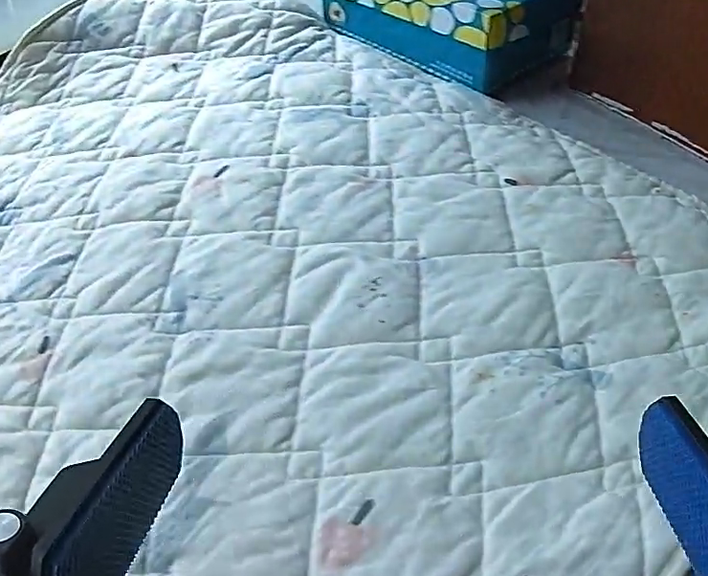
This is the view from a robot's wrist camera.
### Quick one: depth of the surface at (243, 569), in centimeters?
About 24.4 centimeters from the camera.

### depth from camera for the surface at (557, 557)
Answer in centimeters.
I'd estimate 23.6 centimeters.

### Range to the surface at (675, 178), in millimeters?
It's about 412 millimeters away.

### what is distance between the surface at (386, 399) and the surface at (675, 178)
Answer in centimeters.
Estimated: 29.9 centimeters.

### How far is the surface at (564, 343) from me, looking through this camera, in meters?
The surface at (564, 343) sits about 0.316 meters away.

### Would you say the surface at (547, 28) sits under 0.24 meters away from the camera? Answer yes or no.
No.

